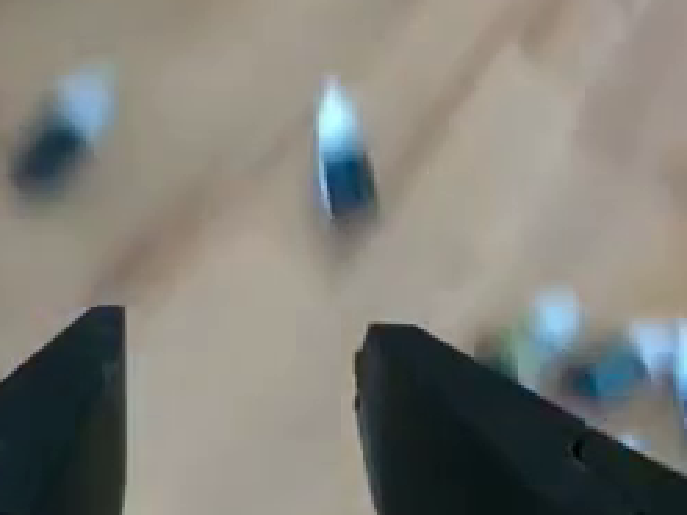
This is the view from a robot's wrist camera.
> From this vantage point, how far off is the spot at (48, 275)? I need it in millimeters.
281 mm
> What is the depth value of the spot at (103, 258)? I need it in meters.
0.292 m
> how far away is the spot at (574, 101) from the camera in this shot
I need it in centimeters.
41.3 cm
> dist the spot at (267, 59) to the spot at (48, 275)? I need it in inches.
5.0 in
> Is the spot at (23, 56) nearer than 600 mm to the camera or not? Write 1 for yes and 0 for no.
1
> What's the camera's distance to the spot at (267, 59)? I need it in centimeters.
34.8 cm
